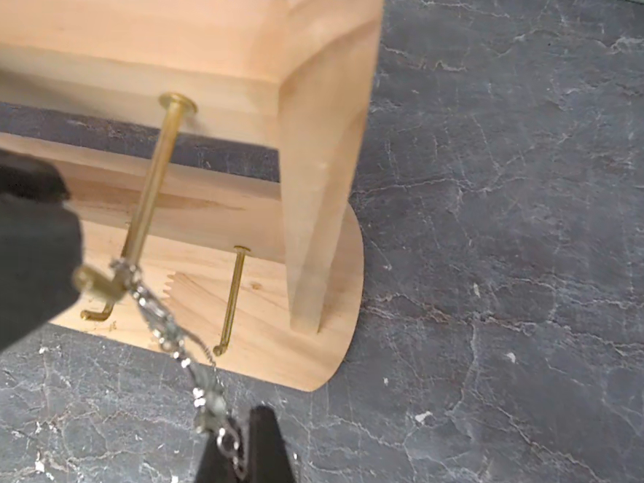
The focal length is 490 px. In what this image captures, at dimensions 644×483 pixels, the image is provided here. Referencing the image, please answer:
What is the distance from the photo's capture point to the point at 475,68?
0.923 ft

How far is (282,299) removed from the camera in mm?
234

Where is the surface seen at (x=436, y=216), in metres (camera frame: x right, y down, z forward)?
(0.055, -0.014, 0.260)

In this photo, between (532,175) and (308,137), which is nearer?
(308,137)

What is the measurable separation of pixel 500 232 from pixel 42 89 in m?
0.22

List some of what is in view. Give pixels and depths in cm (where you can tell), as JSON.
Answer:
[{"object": "hook", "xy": [153, 181], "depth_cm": 7.7}, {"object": "stand", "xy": [43, 29], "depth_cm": 7.3}, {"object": "necklace", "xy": [180, 355]}]

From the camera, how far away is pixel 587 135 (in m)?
0.27

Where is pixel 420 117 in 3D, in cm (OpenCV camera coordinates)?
(5.1, -6.4, 27.4)

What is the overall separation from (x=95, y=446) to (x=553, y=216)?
0.24m

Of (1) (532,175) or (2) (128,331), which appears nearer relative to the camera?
(2) (128,331)

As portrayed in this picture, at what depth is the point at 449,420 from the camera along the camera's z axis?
23.7 centimetres

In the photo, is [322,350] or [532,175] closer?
[322,350]

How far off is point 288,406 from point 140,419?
0.07m

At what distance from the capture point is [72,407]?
0.751 ft

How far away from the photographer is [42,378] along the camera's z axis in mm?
231

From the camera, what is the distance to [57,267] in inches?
2.58

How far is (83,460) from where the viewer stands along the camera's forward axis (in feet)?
0.73

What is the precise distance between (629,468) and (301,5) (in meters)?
0.24
